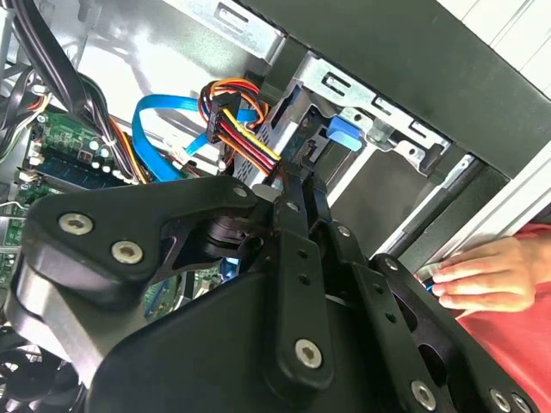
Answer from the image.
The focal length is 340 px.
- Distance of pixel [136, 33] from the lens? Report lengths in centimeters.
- About 26.5 cm
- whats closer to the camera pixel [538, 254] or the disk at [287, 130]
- The disk at [287, 130]
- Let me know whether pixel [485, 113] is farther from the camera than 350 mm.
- No
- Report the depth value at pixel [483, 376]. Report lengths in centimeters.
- About 8.1 cm
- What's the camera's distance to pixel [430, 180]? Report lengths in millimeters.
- About 167 mm
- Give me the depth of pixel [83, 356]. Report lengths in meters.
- About 0.063 m
